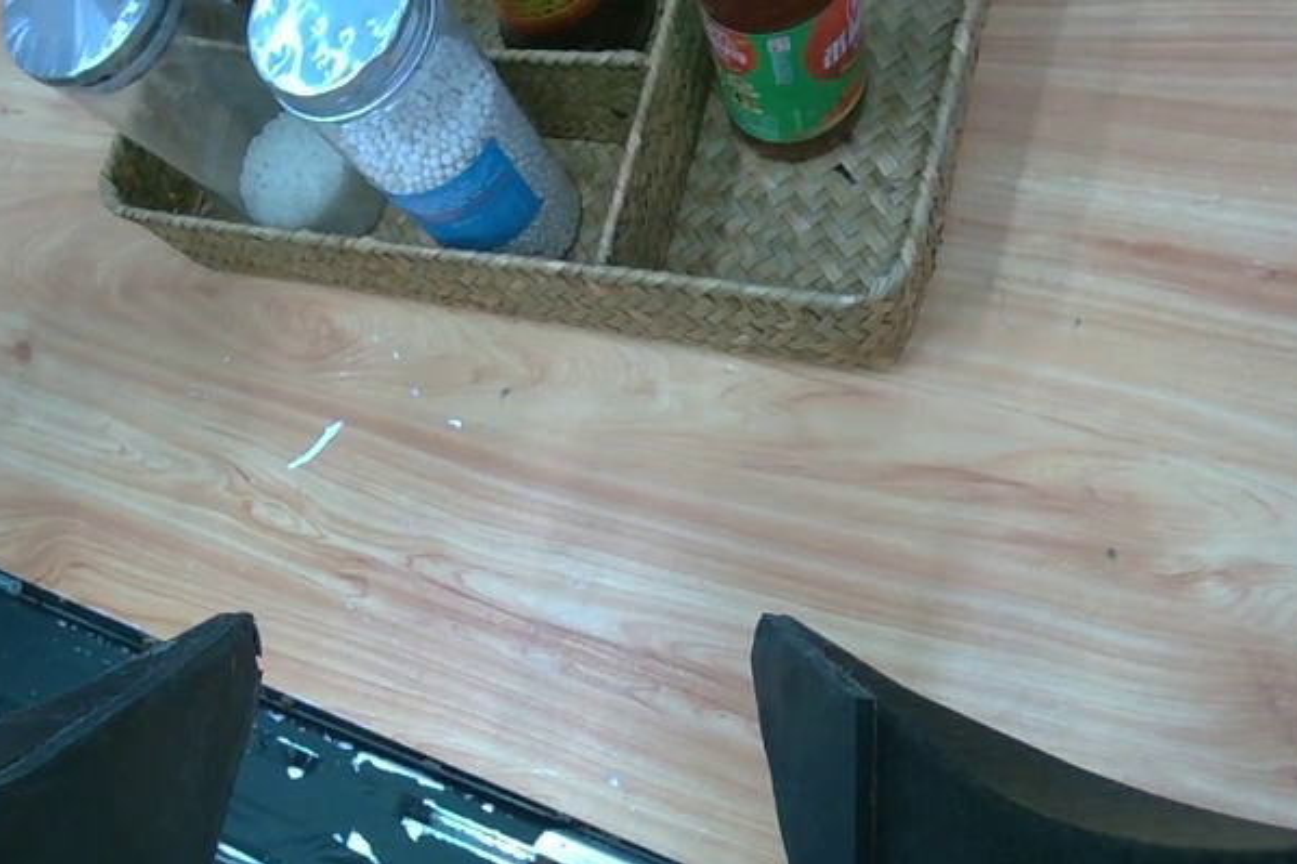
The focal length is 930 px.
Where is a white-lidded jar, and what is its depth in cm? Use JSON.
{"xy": [373, 66], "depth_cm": 26.4}
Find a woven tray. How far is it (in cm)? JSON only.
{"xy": [748, 254], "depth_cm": 36.9}
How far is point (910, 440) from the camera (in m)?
0.34
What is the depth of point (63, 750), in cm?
9.0
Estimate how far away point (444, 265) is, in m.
0.36
